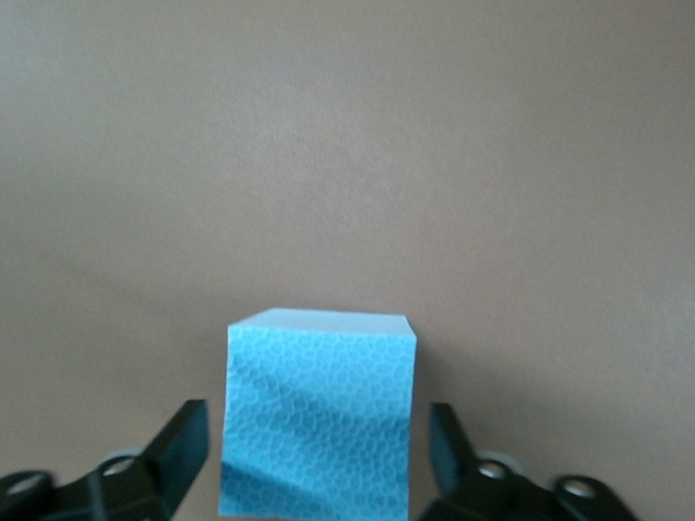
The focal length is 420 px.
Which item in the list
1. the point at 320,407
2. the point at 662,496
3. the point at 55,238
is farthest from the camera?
the point at 55,238

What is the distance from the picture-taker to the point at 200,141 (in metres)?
0.196

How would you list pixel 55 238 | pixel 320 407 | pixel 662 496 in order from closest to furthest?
pixel 320 407, pixel 662 496, pixel 55 238

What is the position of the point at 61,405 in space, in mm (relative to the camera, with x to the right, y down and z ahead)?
(-137, 68, 197)

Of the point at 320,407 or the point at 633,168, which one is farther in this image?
the point at 633,168

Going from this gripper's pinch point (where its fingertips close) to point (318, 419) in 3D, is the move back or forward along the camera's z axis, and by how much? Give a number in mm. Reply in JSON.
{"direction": "back", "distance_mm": 32}

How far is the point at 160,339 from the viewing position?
19.5cm

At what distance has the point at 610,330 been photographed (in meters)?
0.181

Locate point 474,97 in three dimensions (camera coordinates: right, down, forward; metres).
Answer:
(0.056, -0.074, 0.188)

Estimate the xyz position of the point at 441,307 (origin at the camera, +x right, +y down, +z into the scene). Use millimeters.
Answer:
(40, 20, 186)

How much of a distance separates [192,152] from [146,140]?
0.079ft

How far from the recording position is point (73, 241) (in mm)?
199

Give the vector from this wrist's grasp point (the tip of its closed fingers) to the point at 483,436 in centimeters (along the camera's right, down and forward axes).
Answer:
(6.9, 1.7, 1.9)

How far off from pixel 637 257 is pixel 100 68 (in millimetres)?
263

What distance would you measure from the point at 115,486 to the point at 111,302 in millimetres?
116

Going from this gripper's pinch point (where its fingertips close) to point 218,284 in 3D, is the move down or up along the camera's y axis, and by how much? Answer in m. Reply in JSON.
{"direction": "up", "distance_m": 0.049}

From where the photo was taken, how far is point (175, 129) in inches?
7.76

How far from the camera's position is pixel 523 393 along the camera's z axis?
18.2 centimetres

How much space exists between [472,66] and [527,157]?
0.157 ft

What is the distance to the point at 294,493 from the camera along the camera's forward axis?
0.429 ft

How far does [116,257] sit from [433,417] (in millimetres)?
159

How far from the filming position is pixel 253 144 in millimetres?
194

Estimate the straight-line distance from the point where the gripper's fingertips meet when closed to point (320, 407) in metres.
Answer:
0.035

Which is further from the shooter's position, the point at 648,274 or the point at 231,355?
the point at 648,274

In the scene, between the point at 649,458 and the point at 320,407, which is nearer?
the point at 320,407

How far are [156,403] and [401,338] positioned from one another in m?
0.130

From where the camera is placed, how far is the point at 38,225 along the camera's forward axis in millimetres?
200
